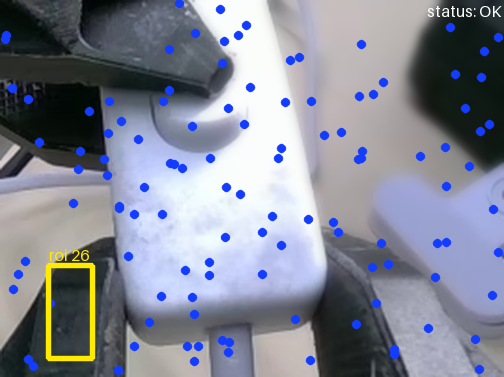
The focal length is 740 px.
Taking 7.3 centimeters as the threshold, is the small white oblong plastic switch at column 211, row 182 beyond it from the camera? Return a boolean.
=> True
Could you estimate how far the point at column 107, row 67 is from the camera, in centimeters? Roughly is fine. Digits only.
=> 10
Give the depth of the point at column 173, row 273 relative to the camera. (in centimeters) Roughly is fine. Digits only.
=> 9
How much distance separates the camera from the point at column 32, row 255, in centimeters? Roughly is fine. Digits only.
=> 25
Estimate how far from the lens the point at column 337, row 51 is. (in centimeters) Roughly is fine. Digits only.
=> 44
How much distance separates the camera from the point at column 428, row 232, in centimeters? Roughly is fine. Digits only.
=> 31
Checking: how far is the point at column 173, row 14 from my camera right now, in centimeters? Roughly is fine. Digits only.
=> 10
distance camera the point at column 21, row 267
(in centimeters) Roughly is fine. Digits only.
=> 25
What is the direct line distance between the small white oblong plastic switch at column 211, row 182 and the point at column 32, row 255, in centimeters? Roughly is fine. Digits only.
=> 17
